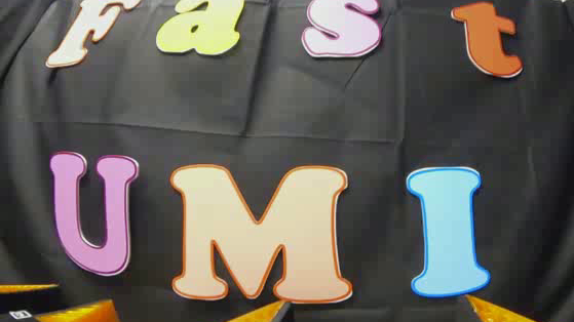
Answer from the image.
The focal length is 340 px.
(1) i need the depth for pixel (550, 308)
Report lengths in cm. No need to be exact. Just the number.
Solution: 52
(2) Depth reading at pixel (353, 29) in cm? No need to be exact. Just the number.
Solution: 80
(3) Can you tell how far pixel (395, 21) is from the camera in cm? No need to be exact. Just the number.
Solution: 80
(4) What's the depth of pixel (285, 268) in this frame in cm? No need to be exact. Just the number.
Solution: 60
